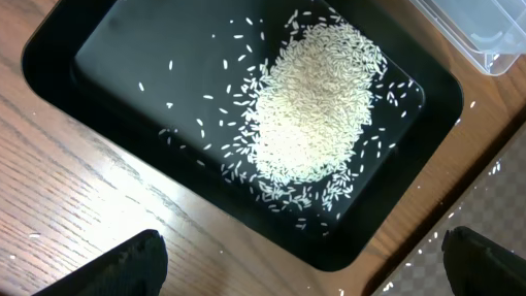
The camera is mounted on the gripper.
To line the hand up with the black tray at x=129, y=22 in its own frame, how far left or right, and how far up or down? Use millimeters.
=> Shift 128 mm to the left and 34 mm up.
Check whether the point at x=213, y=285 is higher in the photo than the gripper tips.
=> No.
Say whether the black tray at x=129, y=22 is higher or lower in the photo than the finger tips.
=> In the photo, the black tray at x=129, y=22 appears higher than the finger tips.
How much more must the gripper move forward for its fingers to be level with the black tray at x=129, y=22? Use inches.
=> 7.3 in in the pointing direction.
